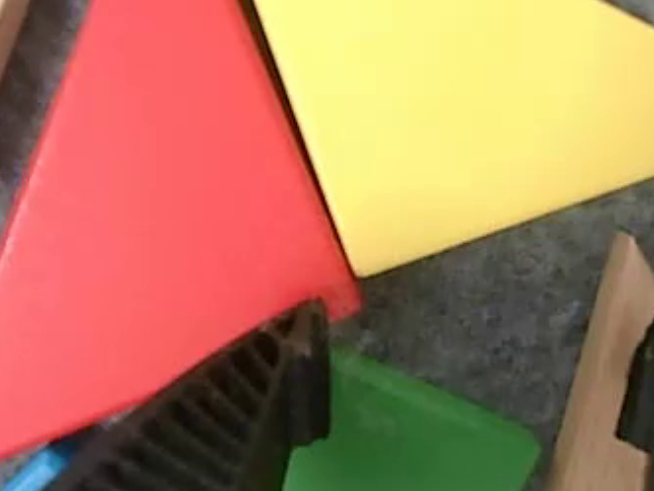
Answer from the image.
Q: Guess how far pixel (221,146) is from the lens. [inches] Tell me briefly.
A: 4.8 in from the camera.
Q: Give me the depth of pixel (196,77). [inches] Tell me briefly.
A: About 4.7 in.
Q: What's the straight distance from pixel (6,101) over to the red triangle at (140,210)? [inches] Answer in a sentence.
A: That's roughly 1.1 in.
Q: Find the distance between the red triangle at (140,210) and the camera. [inches] Answer in a sentence.
A: Its depth is about 4.8 in.
Q: Distance of pixel (190,202) relative to pixel (605,399)? [inches] Answer in a sentence.
A: I'd say 2.6 in.
Q: I'm checking: pixel (434,99) further than 3.1 in from the camera?
A: Yes
Q: Does pixel (6,101) lie beyond 3.7 in of the camera?
A: Yes
